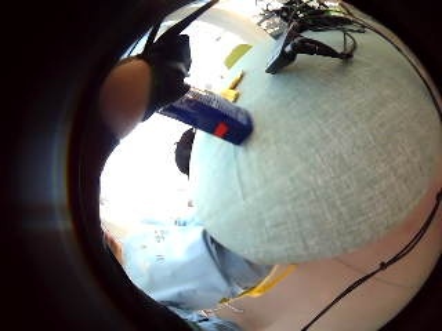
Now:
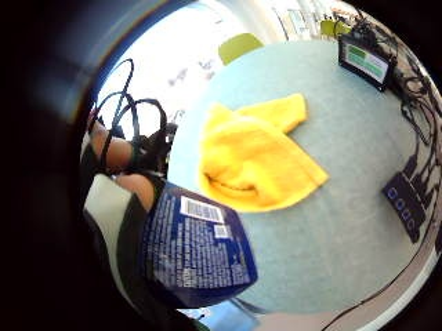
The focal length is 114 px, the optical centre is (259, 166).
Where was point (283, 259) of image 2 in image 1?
[220, 148]
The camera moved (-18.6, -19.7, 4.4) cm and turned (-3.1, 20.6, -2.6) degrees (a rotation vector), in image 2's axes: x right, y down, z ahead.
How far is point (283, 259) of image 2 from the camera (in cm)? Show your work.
Match in image 1: (220, 148)
Lens distortion: too large to triangulate
Depth by eye ≈ 13.2 cm
